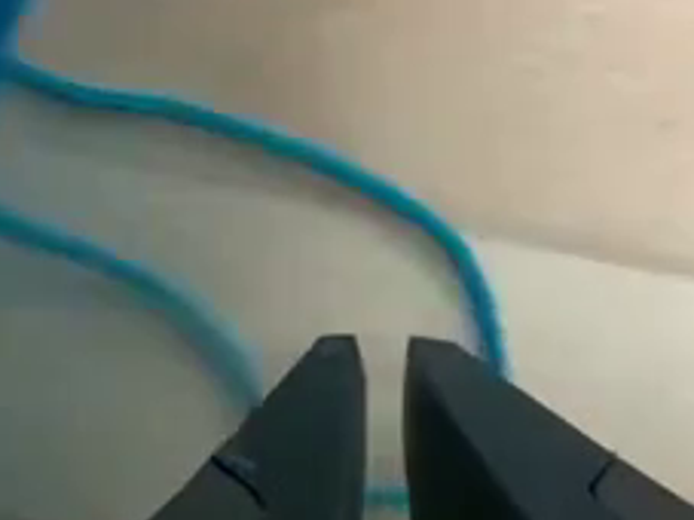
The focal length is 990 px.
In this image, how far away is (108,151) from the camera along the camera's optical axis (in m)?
0.132

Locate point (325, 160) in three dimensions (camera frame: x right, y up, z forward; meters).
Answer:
(-0.003, 0.013, 0.134)

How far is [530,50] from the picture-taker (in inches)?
5.40

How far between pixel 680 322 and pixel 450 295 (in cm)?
3.0

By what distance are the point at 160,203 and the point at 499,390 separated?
0.058m

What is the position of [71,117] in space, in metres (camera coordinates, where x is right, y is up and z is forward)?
(-0.037, 0.019, 0.133)

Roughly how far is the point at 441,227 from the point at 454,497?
0.165ft

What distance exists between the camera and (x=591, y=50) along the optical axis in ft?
0.452

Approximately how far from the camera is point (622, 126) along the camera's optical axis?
0.136m

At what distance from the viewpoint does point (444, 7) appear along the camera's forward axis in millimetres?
138

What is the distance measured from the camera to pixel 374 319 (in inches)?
5.16

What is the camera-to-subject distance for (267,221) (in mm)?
132

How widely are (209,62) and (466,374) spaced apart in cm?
6.2

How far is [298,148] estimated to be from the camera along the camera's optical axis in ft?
0.438

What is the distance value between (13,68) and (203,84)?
26mm

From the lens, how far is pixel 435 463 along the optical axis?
9.5 cm

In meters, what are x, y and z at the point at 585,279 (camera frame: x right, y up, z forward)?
(0.031, -0.002, 0.133)
